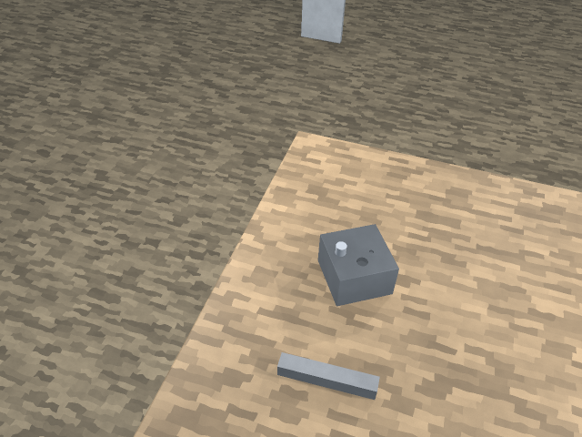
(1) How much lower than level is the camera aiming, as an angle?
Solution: about 45 deg
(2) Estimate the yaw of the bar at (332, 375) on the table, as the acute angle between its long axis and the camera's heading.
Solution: about 76 deg
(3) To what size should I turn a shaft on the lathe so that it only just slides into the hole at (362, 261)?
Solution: about 1.5 cm
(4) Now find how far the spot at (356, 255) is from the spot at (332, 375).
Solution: about 16.2 cm
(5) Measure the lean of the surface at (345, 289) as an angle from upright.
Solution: about 0 deg
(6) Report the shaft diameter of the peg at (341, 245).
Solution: about 1.4 cm
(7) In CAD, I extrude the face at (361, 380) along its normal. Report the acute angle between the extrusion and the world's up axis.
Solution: about 0 deg
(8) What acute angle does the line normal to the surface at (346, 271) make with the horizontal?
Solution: about 90 deg
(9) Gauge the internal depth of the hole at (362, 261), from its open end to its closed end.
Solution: about 0.7 cm
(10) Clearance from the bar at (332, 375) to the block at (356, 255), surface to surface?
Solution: about 9.7 cm
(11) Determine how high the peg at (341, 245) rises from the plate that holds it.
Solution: about 1.4 cm
